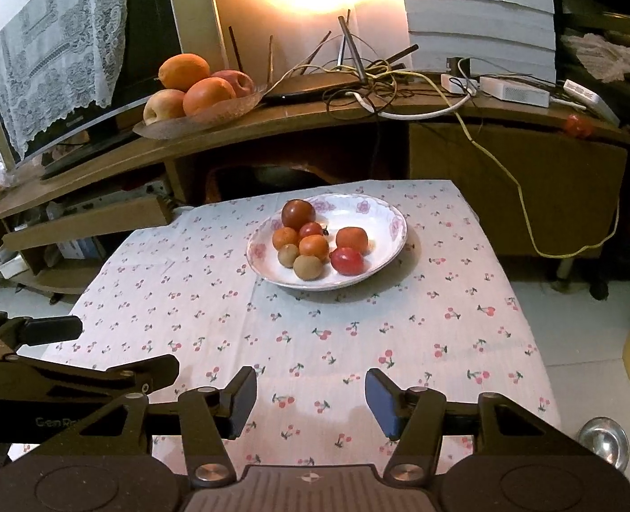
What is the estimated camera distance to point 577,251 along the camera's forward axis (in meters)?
0.468

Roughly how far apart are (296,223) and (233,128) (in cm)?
20.5

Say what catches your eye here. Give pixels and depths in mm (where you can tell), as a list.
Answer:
- cherry-print tablecloth (399, 337): 279 mm
- white floral plate (381, 211): 403 mm
- metal bowl (603, 440)

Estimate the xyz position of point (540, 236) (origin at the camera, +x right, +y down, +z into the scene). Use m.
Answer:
(0.407, -0.047, 0.502)

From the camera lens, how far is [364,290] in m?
0.335

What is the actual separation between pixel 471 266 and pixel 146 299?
397 mm

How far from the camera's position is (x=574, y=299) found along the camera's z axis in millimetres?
594

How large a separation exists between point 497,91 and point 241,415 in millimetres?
666

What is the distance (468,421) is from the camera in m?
0.077

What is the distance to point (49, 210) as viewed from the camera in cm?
61.3

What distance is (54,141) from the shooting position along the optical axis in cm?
72.3

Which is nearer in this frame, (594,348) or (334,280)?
(334,280)

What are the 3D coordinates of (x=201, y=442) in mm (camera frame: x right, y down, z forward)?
(-25, 40, 62)

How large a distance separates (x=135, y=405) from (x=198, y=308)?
11.91 inches

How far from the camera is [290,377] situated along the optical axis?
26.7cm

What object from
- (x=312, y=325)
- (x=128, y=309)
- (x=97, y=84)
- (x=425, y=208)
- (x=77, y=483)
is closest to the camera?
(x=77, y=483)

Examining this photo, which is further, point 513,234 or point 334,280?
point 513,234

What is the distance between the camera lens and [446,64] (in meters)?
0.606
